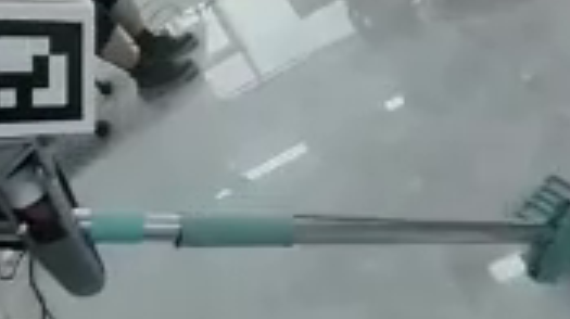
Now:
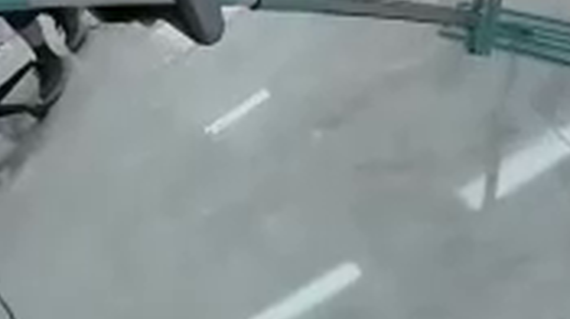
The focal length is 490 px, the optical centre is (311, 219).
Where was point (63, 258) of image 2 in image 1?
[117, 274]
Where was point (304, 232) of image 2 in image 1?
[390, 277]
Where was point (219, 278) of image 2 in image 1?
[295, 313]
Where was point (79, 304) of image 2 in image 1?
out of view
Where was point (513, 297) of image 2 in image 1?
out of view
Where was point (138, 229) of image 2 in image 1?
[205, 255]
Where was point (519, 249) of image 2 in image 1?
out of view
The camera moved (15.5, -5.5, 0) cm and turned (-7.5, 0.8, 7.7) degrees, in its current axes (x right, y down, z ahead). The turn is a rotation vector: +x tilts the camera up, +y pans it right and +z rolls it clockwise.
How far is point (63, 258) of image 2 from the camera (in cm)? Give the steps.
Match in image 1: (117, 274)
Lens distortion: too large to triangulate
Estimated depth ≈ 124.0 cm
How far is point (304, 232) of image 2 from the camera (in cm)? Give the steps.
Match in image 1: (390, 277)
Lens distortion: small
With the camera's turn undone = (390, 277) rotated by (7.5, -0.8, -7.7) degrees = (385, 202)
Shift in x = 385 - 304 = 81 px
Pixels from centre = 385 - 311 = 74 px
Depth = (focal length · move right - pixels from centre · move ahead) / shift = (490 · 15.5 - 74 · 0) / 81 = (7595 - 0) / 81 = 7595 / 81 = 93.8 cm
